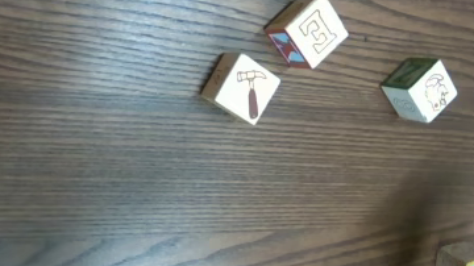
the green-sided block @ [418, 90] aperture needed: 4 cm
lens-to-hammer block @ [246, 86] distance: 24 cm
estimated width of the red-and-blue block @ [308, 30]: 4 cm
